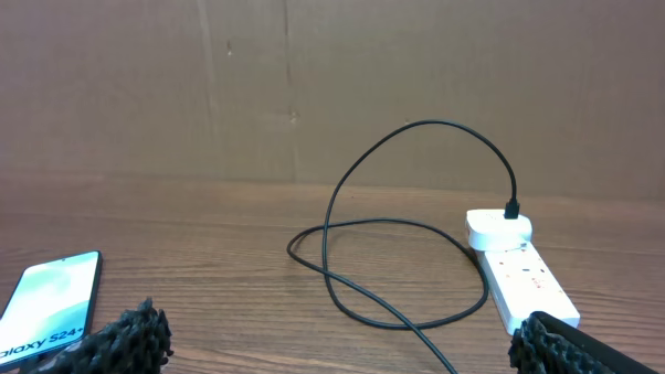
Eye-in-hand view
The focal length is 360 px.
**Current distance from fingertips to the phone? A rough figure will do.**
388 millimeters

